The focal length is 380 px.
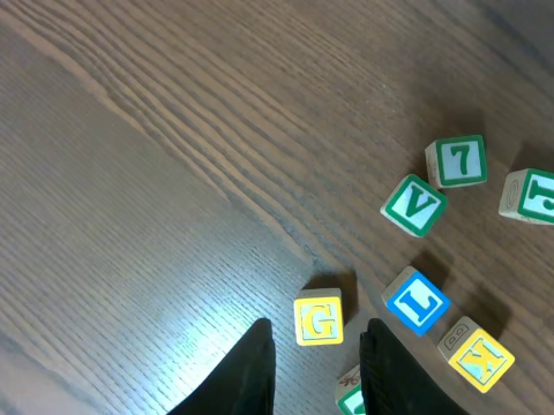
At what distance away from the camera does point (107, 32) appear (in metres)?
0.303

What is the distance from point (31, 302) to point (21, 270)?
2.6cm

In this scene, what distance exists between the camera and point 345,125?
268 mm

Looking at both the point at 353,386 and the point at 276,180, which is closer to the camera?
the point at 353,386

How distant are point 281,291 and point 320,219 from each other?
5.9 cm

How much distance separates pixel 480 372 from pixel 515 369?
4.7 centimetres

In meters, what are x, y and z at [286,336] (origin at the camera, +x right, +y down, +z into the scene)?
(0.008, 0.093, 0.272)

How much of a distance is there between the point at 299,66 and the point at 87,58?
16.7 cm

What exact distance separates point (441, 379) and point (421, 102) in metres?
0.198

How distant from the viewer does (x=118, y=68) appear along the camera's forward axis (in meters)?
0.301

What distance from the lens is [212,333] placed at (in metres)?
0.282

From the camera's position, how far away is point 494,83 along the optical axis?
9.85 inches

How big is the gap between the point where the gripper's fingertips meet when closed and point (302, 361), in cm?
19.1

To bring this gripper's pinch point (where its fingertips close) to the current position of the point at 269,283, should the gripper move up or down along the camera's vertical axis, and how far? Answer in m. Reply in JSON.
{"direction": "down", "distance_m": 0.021}

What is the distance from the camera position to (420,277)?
227mm

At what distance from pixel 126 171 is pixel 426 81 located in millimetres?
233

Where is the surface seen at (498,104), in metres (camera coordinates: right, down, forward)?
(0.156, -0.073, 0.249)

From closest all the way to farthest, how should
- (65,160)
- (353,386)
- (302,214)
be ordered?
(353,386), (302,214), (65,160)

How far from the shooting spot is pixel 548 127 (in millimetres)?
243

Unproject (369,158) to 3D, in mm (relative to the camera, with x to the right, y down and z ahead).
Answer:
(67, -35, 265)

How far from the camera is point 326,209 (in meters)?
0.269

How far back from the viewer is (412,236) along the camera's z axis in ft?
0.846

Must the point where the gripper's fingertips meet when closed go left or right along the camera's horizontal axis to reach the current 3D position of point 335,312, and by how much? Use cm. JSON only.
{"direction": "right", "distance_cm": 2.9}

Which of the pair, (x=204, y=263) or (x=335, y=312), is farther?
(x=204, y=263)

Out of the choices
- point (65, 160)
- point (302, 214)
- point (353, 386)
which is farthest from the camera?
point (65, 160)

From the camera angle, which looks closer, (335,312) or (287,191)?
(335,312)

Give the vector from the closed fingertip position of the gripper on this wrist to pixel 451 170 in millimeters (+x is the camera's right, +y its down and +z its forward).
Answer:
(101, -57, 131)
